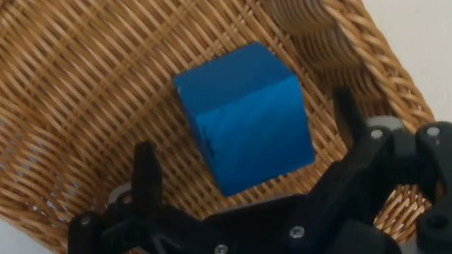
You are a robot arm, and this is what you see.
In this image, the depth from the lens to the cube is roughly 0.24 m.
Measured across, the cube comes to 0.05 m.
